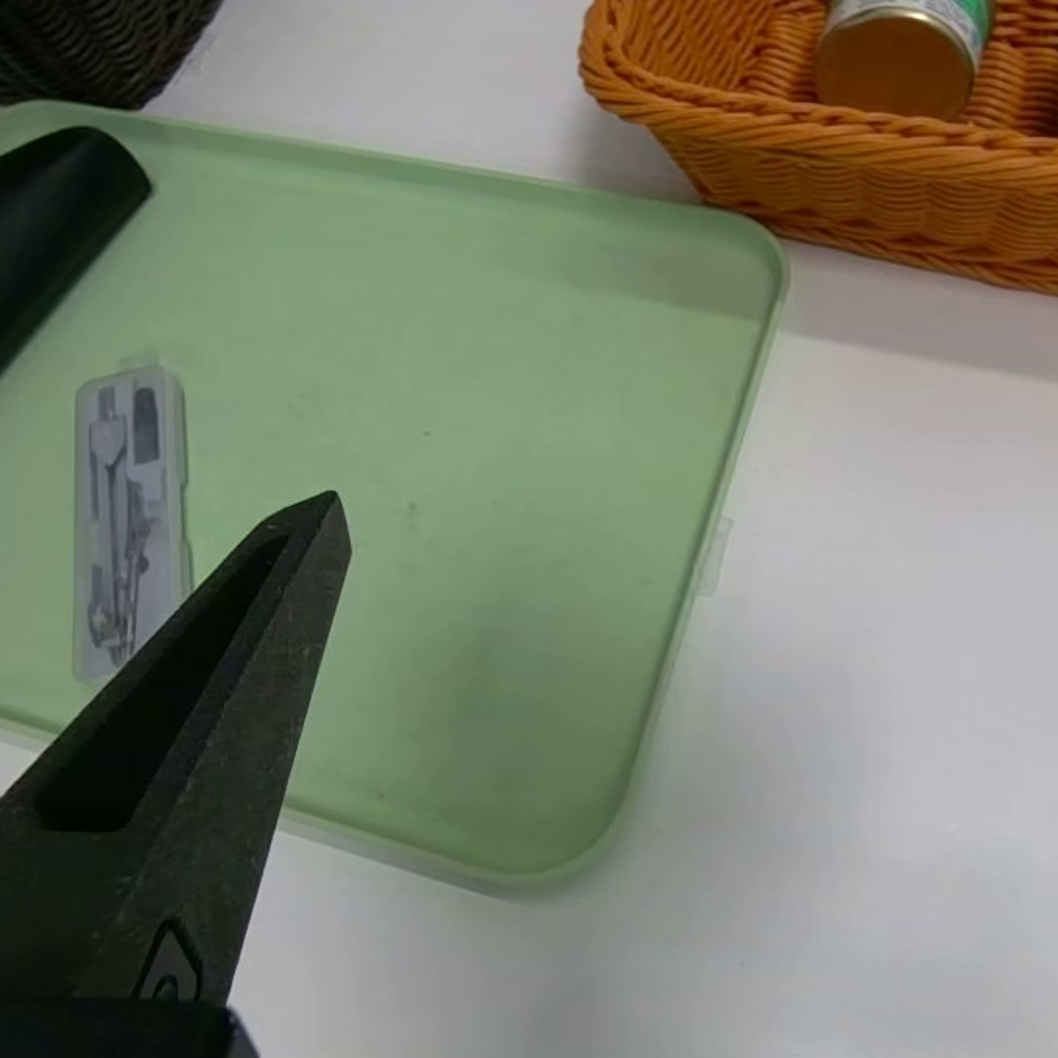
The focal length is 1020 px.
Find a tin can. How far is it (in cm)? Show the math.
Pixel: (896, 52)
Opposite edges: (817, 59), (979, 59)
Span in pixels = 979 - 817 = 162 px
Physical span ≈ 6.1 cm
Distance from the camera = focal length * physical span / span in pixels = 1020 * 6.1 / 162 = 38.4 cm
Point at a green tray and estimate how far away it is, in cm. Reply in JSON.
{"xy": [460, 345], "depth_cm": 40.0}
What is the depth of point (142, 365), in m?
0.41
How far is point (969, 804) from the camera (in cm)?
30.8
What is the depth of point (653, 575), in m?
0.35
